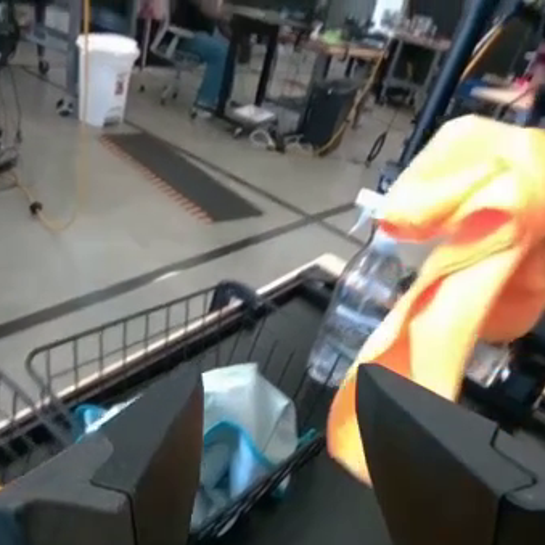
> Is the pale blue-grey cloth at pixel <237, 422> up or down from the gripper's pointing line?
down
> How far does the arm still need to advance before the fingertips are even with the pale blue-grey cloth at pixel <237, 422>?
32.2 cm
